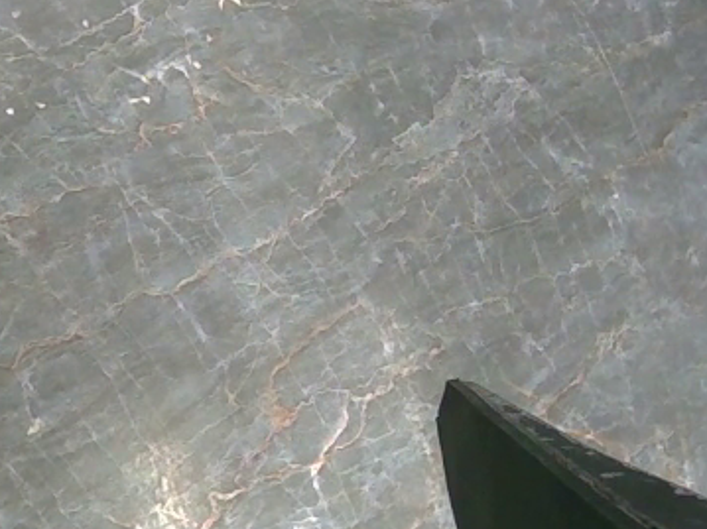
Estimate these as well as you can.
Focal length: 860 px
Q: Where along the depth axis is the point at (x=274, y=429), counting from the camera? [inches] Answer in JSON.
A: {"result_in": 14.5}
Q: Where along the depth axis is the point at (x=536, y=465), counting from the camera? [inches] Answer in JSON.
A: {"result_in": 4.4}
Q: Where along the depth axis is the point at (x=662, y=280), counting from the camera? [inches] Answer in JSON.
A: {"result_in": 19.7}
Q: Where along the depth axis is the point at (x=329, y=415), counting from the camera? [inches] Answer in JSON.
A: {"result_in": 15.0}
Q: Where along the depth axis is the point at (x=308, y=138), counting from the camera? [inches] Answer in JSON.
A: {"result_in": 16.1}
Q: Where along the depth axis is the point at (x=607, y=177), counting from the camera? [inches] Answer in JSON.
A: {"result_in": 19.6}
